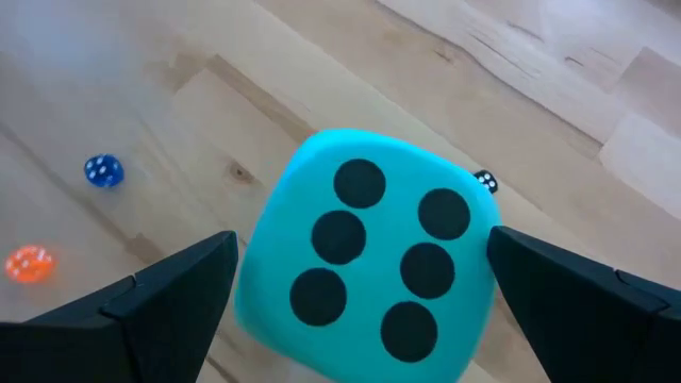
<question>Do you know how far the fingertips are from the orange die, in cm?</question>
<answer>18.9</answer>
